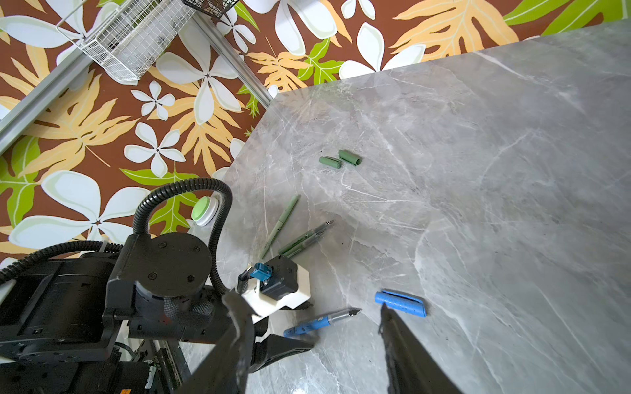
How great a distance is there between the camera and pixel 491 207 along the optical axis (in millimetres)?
265

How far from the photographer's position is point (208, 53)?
0.71 metres

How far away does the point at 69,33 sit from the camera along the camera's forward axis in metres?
0.50

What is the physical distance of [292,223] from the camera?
445mm

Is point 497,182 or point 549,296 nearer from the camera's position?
point 549,296

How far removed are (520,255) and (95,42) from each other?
85.8 cm

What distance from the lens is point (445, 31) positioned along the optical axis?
39.9 centimetres

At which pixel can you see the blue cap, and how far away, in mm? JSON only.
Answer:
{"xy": [401, 303], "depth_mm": 261}

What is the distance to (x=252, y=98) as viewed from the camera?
0.84 m

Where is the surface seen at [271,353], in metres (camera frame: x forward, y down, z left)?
(0.246, 0.164, 0.048)

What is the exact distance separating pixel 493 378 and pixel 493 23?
46.2 cm

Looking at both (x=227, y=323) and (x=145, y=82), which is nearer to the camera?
(x=227, y=323)

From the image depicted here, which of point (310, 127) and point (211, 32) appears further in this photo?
point (211, 32)

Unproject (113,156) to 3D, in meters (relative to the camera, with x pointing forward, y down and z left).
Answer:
(0.587, -0.098, 0.533)

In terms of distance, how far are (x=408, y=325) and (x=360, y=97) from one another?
1.449 ft

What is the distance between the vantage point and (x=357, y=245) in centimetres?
34.1

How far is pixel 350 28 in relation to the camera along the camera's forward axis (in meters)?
0.48

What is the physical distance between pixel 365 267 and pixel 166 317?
0.24 m
